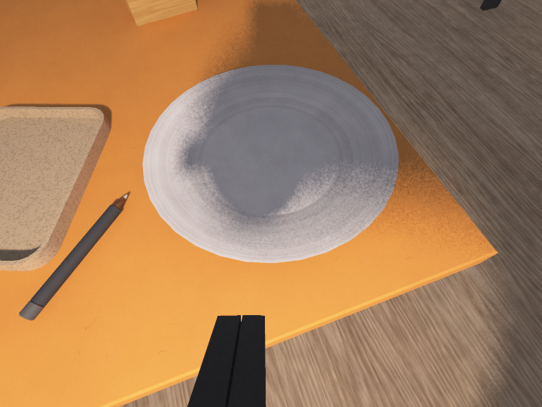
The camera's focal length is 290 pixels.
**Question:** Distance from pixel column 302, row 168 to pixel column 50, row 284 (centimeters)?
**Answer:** 22.8

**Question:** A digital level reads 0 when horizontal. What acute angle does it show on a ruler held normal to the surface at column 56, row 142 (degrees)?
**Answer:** 90

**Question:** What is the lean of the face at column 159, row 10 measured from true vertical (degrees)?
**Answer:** 0

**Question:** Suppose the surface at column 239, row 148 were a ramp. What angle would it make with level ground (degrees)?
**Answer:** 0

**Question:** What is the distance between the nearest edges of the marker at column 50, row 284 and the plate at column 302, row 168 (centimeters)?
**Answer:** 2.8

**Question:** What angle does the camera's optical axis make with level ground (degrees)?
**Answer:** 59

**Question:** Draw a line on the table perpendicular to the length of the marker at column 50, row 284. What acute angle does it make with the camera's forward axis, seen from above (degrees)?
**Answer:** 65

